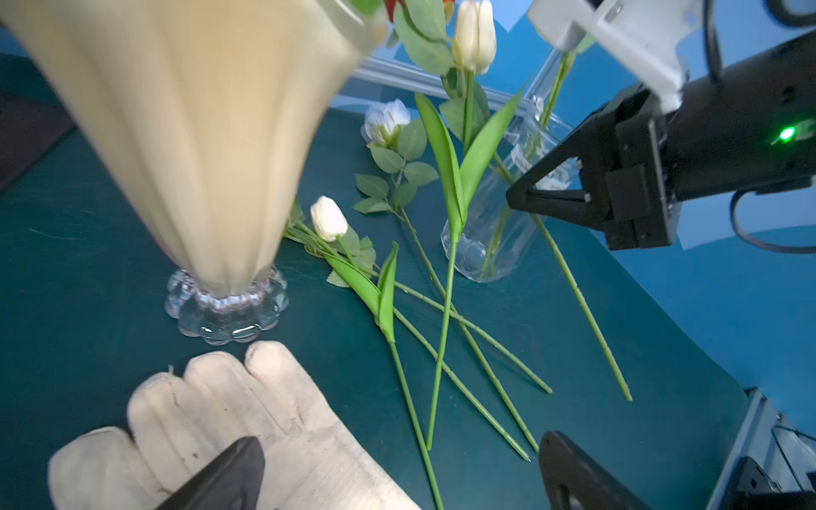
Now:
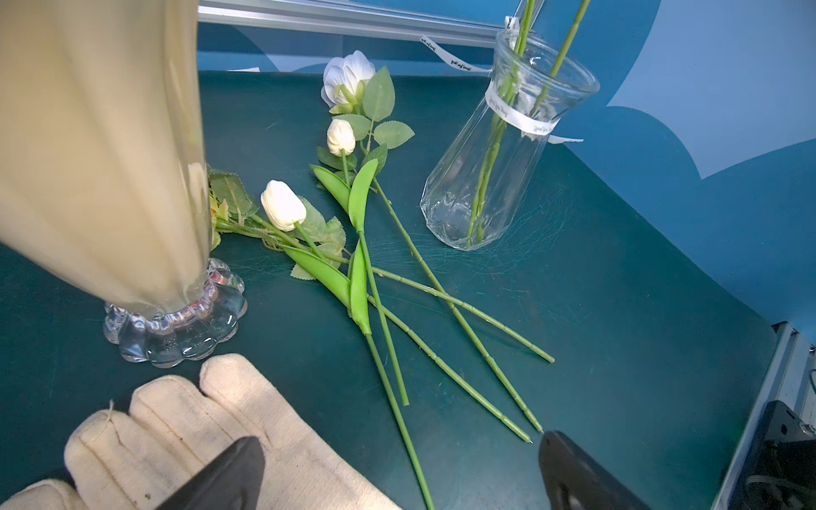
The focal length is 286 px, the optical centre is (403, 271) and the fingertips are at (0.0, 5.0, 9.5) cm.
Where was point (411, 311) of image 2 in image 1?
[428, 328]
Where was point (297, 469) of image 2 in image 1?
[325, 452]
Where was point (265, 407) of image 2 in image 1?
[301, 393]
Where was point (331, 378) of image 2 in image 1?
[357, 376]
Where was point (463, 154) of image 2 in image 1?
[485, 199]
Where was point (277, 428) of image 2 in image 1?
[310, 412]
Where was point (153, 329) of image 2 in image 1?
[214, 307]
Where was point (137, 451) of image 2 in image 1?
[191, 413]
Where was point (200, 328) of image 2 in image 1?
[251, 314]
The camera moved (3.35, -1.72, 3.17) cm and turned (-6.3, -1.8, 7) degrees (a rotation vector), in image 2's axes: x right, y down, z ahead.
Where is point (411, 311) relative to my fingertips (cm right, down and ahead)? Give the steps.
Match in image 1: (428, 328)
Lens distortion: small
With the camera's turn undone = (428, 328) rotated by (6.3, 1.8, -7) degrees = (441, 292)
Parallax in x = 441 - 411 = 30 px
Pixels from centre = 441 - 403 = 38 px
Depth = (focal length × move right - pixels from centre × move ahead) / parallax = (286 × 3.35 - 38 × 3.17) / 30 = (958.1 - 120.46) / 30 = 837.64 / 30 = 27.9 cm
Right of the camera ≈ 0.8 cm
Down from the camera ≈ 3.7 cm
Offset = (right, down, depth) - fingertips = (0.8, 3.7, 27.9) - (0.0, 5.0, 9.5) = (0.8, -1.3, 18.4) cm
Between the fingers? no
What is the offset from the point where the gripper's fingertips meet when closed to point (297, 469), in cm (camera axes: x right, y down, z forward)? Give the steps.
Match in image 1: (325, 452)
Lens distortion: small
With the camera's turn undone = (325, 452) rotated by (6.3, 1.8, -7) degrees = (358, 417)
Parallax in x = 358 - 297 = 61 px
Pixels from centre = 358 - 403 = -45 px
Depth = (focal length × move right - pixels from centre × move ahead) / parallax = (286 × 3.35 - (-45) × 3.17) / 61 = (958.1 - (-142.65)) / 61 = 1100.75 / 61 = 18.0 cm
Right of the camera ≈ -6.7 cm
Down from the camera ≈ 11.6 cm
Offset = (right, down, depth) - fingertips = (-6.7, 11.6, 18.0) - (0.0, 5.0, 9.5) = (-6.7, 6.6, 8.5) cm
Between the fingers? no
